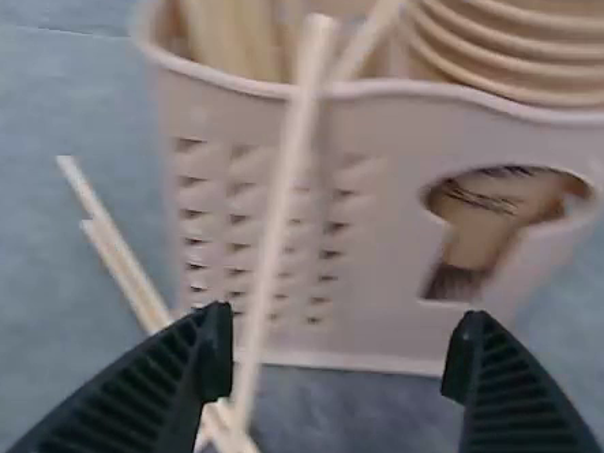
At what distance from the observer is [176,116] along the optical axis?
0.16 metres

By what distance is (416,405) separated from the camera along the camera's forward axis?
265mm

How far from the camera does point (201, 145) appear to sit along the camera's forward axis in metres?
0.17

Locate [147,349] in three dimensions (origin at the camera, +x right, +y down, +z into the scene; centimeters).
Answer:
(-2.7, 2.2, 10.8)

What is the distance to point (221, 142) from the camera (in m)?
0.17

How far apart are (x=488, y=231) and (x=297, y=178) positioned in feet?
0.23

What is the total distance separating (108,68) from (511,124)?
29.0 centimetres

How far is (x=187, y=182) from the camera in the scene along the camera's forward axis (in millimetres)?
186

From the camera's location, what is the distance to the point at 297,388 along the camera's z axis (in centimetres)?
26.6

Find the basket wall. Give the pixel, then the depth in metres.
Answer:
(376, 242), 0.206 metres

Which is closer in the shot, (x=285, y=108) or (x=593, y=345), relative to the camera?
(x=285, y=108)

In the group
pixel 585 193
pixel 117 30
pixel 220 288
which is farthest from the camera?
pixel 117 30

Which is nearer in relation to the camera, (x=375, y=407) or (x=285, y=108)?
(x=285, y=108)

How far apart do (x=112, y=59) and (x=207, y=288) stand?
0.22m

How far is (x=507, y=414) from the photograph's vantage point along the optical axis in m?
0.10

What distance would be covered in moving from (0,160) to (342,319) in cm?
21.1

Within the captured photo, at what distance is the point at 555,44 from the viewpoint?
0.15 metres

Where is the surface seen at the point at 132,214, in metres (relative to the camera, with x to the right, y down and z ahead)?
(-0.087, -0.006, 0.314)
